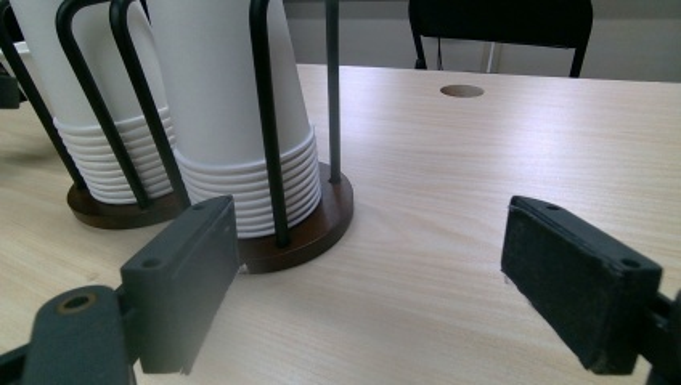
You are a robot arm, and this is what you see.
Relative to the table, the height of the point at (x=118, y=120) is 65 mm.
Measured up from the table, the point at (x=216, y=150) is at 63 mm.
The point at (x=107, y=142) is 55 mm above the table.
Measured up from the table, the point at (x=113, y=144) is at 55 mm.
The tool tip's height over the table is 65 mm.
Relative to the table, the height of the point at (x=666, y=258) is 0 mm.
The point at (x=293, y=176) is 42 mm above the table.
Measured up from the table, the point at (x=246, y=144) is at 65 mm.
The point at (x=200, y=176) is 49 mm above the table.
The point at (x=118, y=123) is 64 mm above the table.
